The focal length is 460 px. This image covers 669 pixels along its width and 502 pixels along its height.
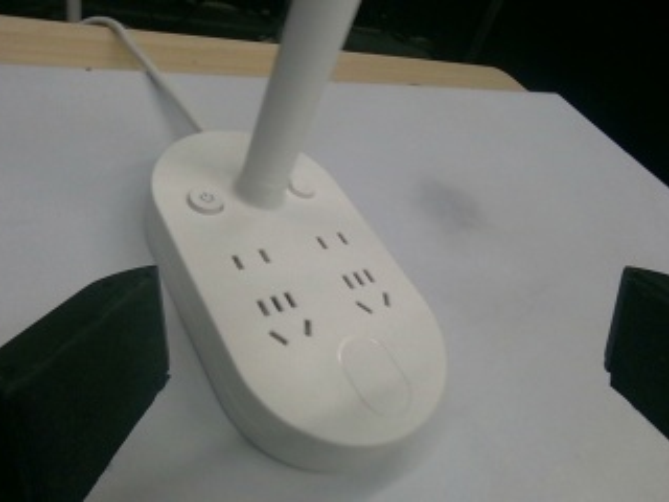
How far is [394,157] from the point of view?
35.4 centimetres

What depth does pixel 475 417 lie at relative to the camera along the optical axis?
0.223 m

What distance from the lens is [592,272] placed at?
13.84 inches

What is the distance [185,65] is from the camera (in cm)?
37.5

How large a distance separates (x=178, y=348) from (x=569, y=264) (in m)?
0.294

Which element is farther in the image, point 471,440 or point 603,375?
point 603,375

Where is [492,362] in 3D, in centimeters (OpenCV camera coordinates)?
(8.8, 6.2, 25.1)

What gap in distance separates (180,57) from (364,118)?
0.162 metres

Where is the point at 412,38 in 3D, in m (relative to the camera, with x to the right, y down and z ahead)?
(0.393, -1.064, 2.259)

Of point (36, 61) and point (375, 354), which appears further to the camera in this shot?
point (36, 61)

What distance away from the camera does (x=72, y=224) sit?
0.212 meters

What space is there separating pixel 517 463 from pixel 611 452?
67 millimetres

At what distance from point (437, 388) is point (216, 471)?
92 millimetres

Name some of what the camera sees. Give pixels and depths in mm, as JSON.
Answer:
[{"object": "round power button", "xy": [205, 203], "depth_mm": 203}, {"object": "stem", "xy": [293, 107], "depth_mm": 180}]

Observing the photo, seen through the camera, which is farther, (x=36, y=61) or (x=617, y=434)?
(x=36, y=61)

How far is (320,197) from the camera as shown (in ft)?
0.783

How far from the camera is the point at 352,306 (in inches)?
7.82

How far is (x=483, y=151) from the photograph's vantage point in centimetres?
41.9
